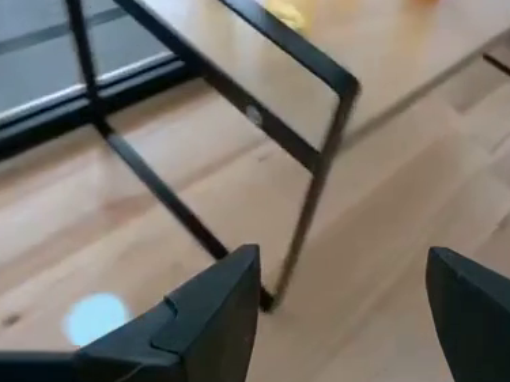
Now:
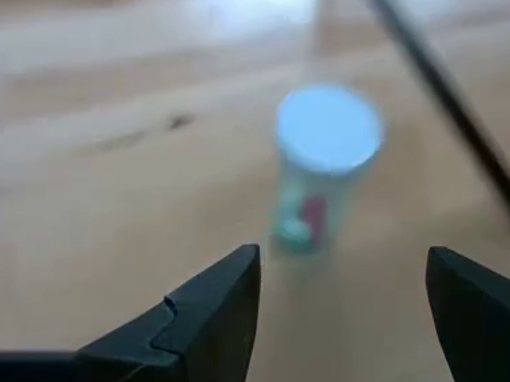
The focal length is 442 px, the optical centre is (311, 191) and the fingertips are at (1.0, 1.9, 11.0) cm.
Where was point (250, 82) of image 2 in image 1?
[62, 268]
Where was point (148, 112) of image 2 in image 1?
out of view
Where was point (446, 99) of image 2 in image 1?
[203, 234]
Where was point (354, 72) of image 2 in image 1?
[135, 235]
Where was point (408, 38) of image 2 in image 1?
[167, 197]
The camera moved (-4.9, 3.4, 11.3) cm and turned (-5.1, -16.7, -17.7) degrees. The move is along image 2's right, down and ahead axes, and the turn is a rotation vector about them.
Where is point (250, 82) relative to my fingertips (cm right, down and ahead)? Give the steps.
In image 1: (62, 268)
Lens distortion: small
Corrected for the turn = (62, 268) rotated by (5.1, 16.7, 17.7) degrees = (206, 170)
Parallax in y = 170 − 82 = 88 px
Pixels from centre = 170 − 191 = -21 px
Depth = (focal length × move down − pixels from centre × move ahead) ÷ parallax = (442 × 3.4 − (-21) × 11.3) ÷ 88 = (1502.8 − (-237.3)) ÷ 88 = 1740.1 ÷ 88 = 19.8 cm
Right of the camera = (x − centre x) × depth ÷ focal length = (250 − 311) × 19.8 ÷ 442 = -2.7 cm
Down from the camera = (y − centre y) × depth ÷ focal length = (82 − 191) × 19.8 ÷ 442 = -4.9 cm
From the fingertips = (right, down, depth) − fingertips = (-2.7, -4.9, 19.8) − (1.0, 1.9, 11.0) = (-3.7, -6.8, 8.8) cm
Is that point where the fingertips would close? no
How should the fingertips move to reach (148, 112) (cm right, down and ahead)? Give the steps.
In image 1: out of view, so can't triangulate
Estimated depth ≈ 18.3 cm
Right of the camera = (x − centre x) × depth ÷ focal length = (148 − 311) × 18.3 ÷ 442 = -6.7 cm
Down from the camera = (y − centre y) × depth ÷ focal length = (112 − 191) × 18.3 ÷ 442 = -3.3 cm
From the fingertips = (right, down, depth) − fingertips = (-6.7, -3.3, 18.3) − (1.0, 1.9, 11.0) = (-7.7, -5.2, 7.3) cm
Is that point where the fingertips would close? no
